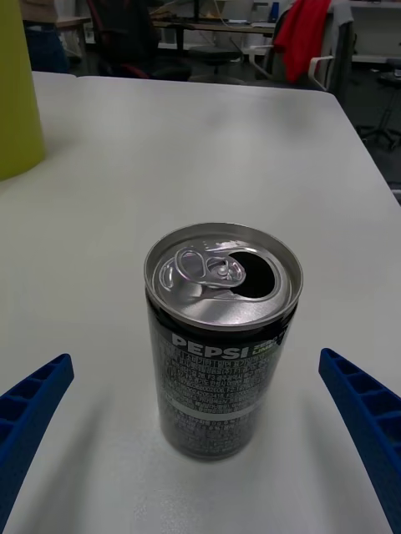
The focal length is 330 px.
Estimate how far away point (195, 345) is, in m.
0.10
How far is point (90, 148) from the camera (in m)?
0.45
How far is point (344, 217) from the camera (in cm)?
33.5
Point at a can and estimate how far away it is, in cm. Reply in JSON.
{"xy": [221, 334], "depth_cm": 9.4}
